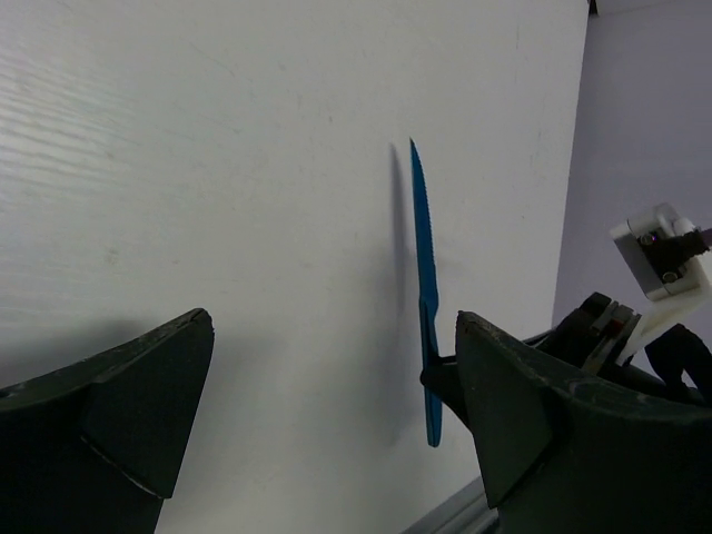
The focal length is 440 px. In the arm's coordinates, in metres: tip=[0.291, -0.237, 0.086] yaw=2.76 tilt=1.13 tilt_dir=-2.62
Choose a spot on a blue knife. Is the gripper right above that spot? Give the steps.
Blue knife: pixel (424, 234)
Spot straight below the gripper: (205, 299)
Gap right in the picture ≈ 0.159 m
Gap up in the picture ≈ 0.027 m
Picture right, in the arm's axes = (cos(yaw), sin(yaw)) = (cos(2.76), sin(2.76)) = (-0.928, 0.372)
Picture up, in the arm's axes = (-sin(yaw), cos(yaw)) = (-0.372, -0.928)
Move = gap right * picture right + gap up * picture up = 0.159 * (-0.928, 0.372) + 0.027 * (-0.372, -0.928) = (-0.158, 0.034) m
Target = tip + move = (0.291, -0.237) + (-0.158, 0.034) = (0.133, -0.203) m
Distance to move = sqrt((-0.158)^2 + 0.034^2) = 0.162 m
Lined up (within 0.02 m)? 0.162 >= 0.02, so no
